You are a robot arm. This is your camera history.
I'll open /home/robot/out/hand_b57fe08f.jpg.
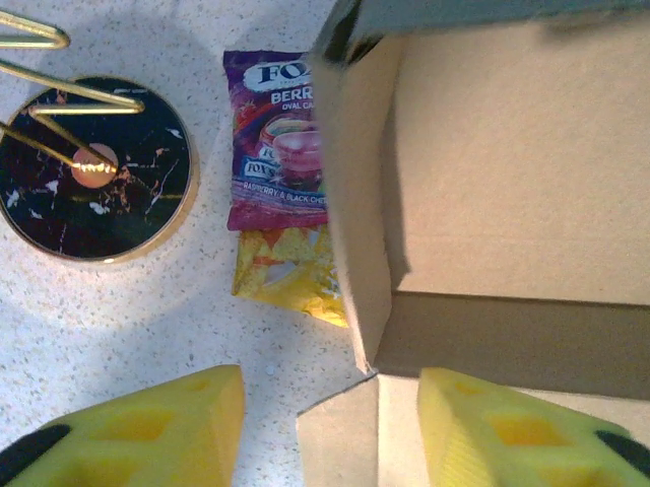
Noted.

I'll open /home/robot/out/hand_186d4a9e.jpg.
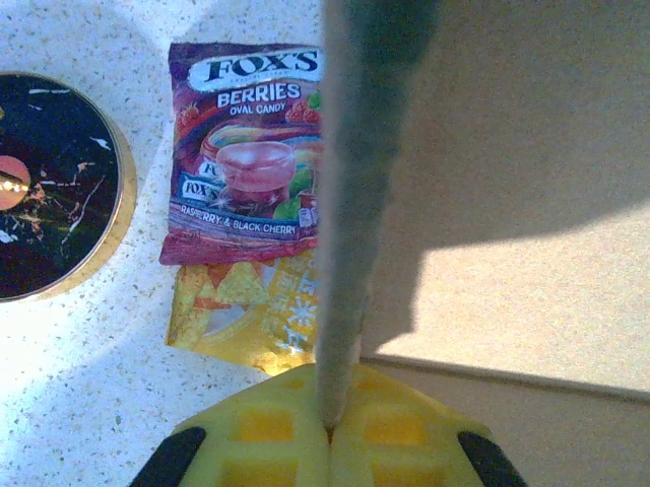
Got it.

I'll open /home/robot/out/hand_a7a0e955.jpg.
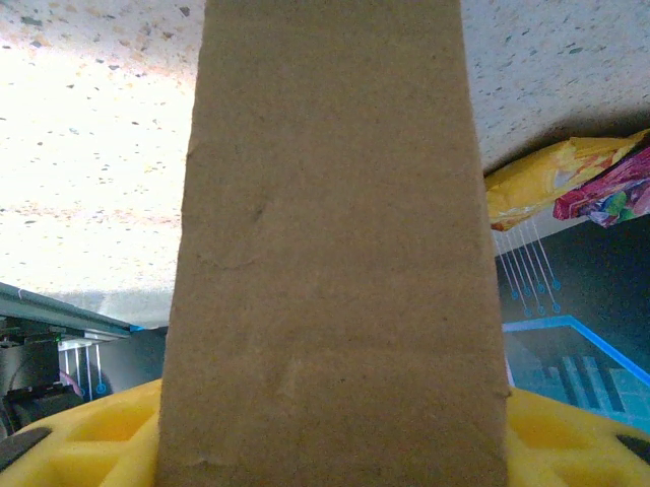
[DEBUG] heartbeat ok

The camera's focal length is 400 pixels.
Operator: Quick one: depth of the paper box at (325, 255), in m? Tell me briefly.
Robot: Roughly 0.058 meters from the viewpoint.
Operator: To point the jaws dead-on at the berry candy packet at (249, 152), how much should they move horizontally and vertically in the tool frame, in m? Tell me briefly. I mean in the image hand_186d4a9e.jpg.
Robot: Just 0.051 meters to the left and 0.012 meters up.
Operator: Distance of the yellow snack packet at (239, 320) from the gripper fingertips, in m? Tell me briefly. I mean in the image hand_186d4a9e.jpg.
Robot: My estimate: 0.161 meters.
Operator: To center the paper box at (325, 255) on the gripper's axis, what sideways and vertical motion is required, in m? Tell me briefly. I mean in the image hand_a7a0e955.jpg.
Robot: 0.001 meters to the left and 0.045 meters up.
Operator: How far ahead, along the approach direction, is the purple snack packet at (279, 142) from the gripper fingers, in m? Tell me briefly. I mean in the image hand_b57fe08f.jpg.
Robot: Close to 0.238 meters.
